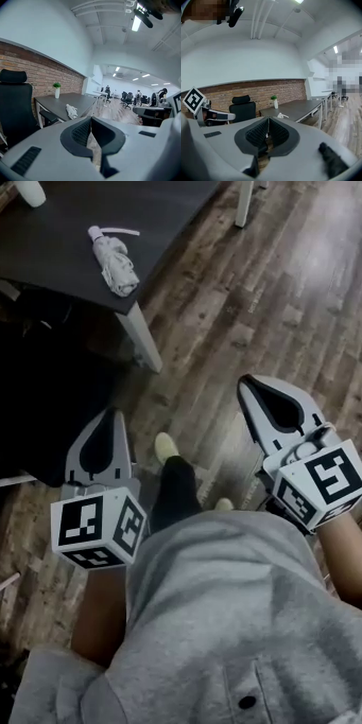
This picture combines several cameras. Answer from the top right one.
Compare the depth of the umbrella seen at column 281, row 115 and point column 297, row 99. Which is farther?
=> Point column 297, row 99, it's more distant.
From where the camera stands, is point column 280, row 133 or point column 298, row 55 closer?
=> Point column 280, row 133 is the nearer one.
In this photo, does point column 282, row 96 lie less than 3 metres from the point the shot was taken from?
=> yes
Give an estimate of the distance between point column 312, row 58 and the umbrella seen at column 281, row 115. I need it in meters.
=> Estimated: 2.36 metres.
How far back from the lens is point column 312, row 58 in meters?
=> Roughly 1.61 metres.
Any idea how far point column 303, row 86 is from point column 226, row 85 in meters?
=> Around 2.47 metres, point to point.
I'd like the distance from the camera to point column 303, row 86. I need it in meters.
=> Roughly 1.93 metres.
What is the Euclidean distance between point column 280, row 133 and point column 297, row 99 in meters?
=> Just about 1.88 metres.
